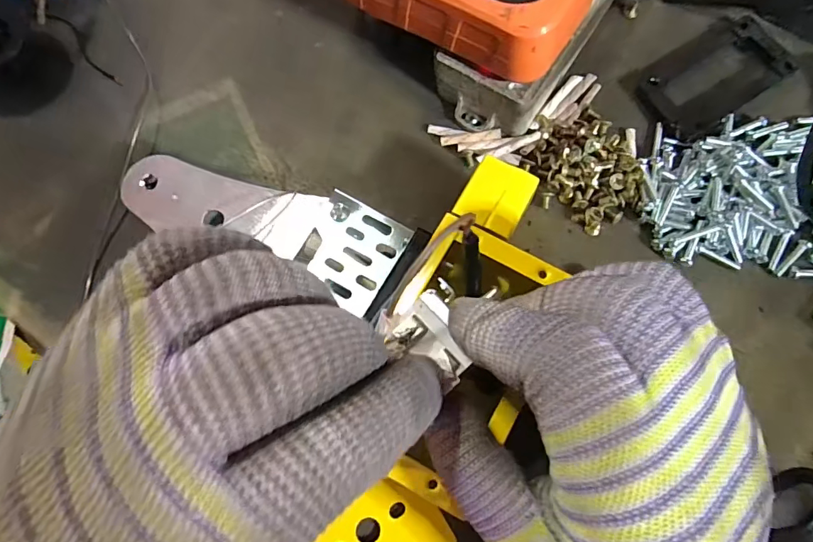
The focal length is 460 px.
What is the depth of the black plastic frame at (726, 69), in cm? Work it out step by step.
Edges: (651, 114), (768, 31)
Physical size ≈ 7.4 cm
Size in pixels = √((768 - 651)² + (114 - 31)²) = 143 px
Depth = focal length · physical size / size in pixels = 460 · 7.4 / 143 = 23.8 cm
